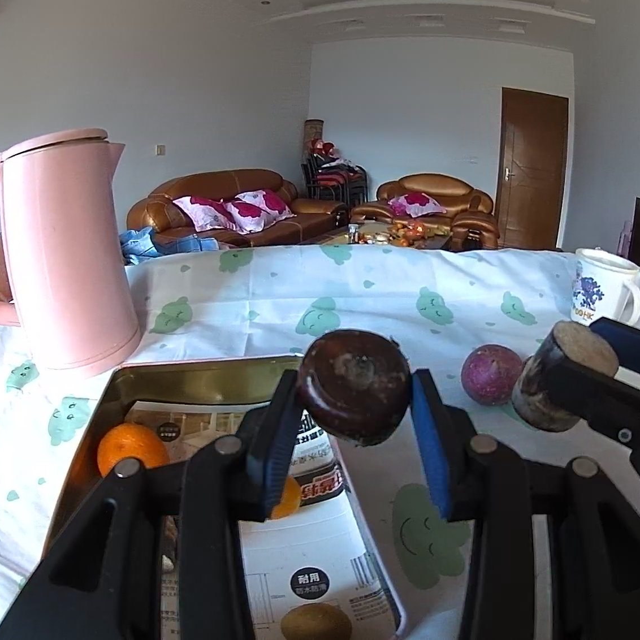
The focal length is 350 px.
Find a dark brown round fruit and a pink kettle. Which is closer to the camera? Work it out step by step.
Dark brown round fruit: at (353, 392), depth ≈ 10.3 cm
Pink kettle: at (60, 250), depth ≈ 22.1 cm
Depths: 10.3 < 22.1
Closer to the camera: dark brown round fruit
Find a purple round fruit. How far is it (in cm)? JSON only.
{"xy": [490, 375], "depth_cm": 24.1}
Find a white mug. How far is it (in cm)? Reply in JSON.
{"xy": [603, 292], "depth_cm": 36.1}
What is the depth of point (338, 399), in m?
0.101
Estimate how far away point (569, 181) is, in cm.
355.5
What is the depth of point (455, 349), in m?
0.341
